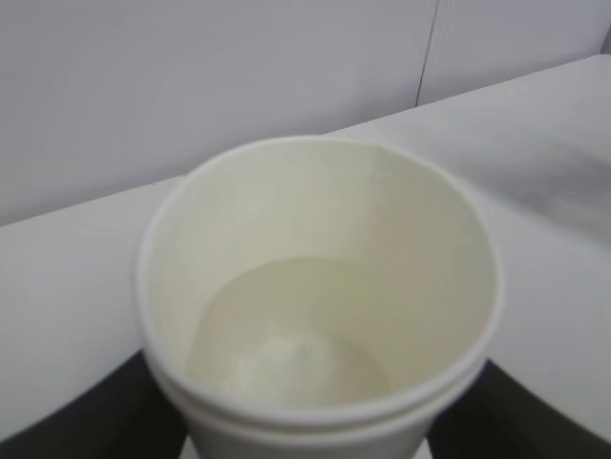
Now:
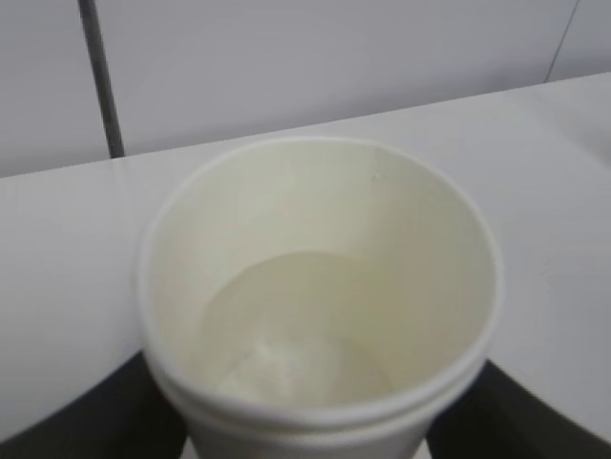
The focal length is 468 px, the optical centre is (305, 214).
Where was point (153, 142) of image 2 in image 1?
[9, 212]
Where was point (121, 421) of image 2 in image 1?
on the gripper
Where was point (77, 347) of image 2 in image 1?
out of view
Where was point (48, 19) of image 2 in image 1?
out of view
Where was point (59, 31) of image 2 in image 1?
out of view
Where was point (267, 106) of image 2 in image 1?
[136, 160]
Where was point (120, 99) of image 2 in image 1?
out of view
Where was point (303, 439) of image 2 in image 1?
moved
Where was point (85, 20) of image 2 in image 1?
out of view
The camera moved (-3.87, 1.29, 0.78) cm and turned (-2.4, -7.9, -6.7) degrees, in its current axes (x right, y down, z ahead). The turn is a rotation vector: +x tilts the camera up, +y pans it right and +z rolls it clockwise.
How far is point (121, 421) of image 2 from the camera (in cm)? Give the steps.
In image 1: it moves with the camera, so can't triangulate
Estimated depth ≈ 7.4 cm
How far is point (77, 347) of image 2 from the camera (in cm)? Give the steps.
In image 1: out of view, so can't triangulate
Estimated depth ≈ 17.9 cm
